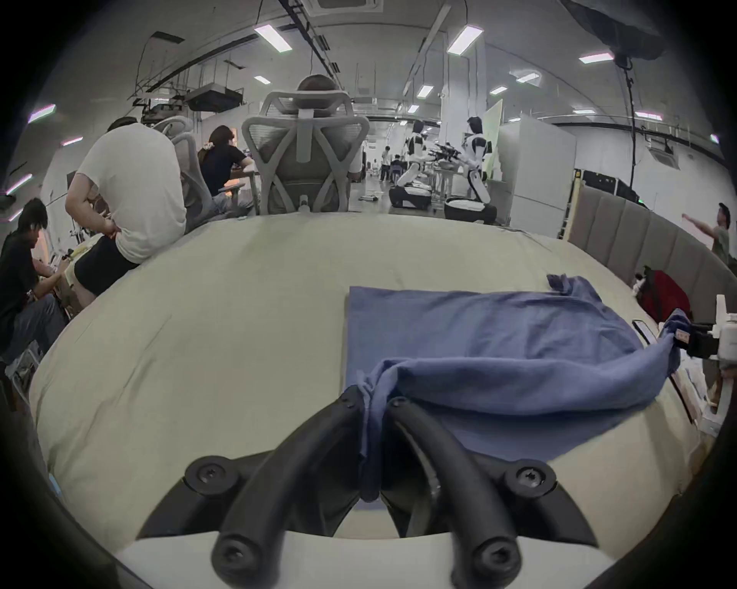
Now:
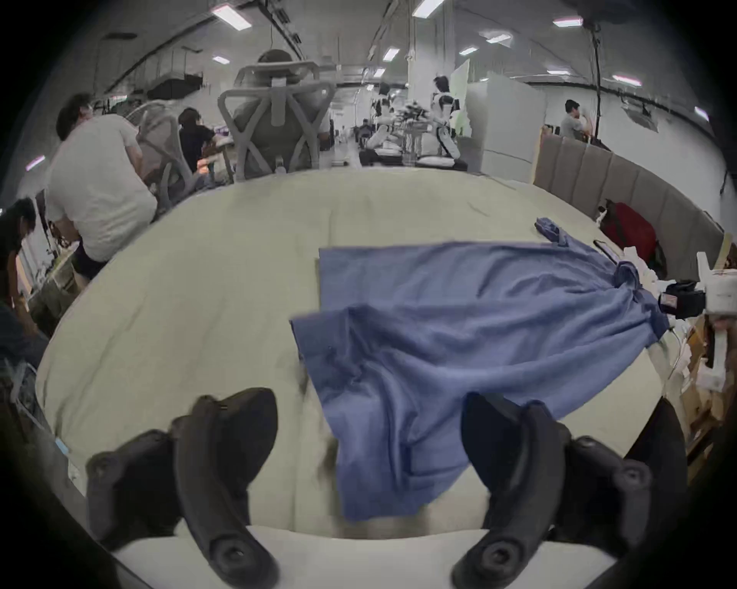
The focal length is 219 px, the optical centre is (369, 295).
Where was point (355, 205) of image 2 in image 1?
[383, 280]
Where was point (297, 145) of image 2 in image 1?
[324, 183]
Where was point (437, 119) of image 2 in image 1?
[470, 162]
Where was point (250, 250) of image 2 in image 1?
[250, 341]
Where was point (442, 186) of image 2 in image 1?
[481, 252]
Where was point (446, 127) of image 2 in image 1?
[478, 170]
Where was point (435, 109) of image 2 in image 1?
[468, 152]
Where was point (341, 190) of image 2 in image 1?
[368, 250]
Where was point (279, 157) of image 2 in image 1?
[304, 195]
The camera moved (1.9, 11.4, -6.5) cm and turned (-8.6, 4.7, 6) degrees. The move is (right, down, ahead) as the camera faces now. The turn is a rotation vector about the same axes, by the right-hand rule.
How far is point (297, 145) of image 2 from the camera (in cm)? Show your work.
In image 1: (324, 183)
Lens distortion: too large to triangulate
Depth ≈ 86.7 cm
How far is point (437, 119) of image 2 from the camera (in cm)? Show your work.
In image 1: (470, 162)
Lens distortion: too large to triangulate
Depth ≈ 205.8 cm
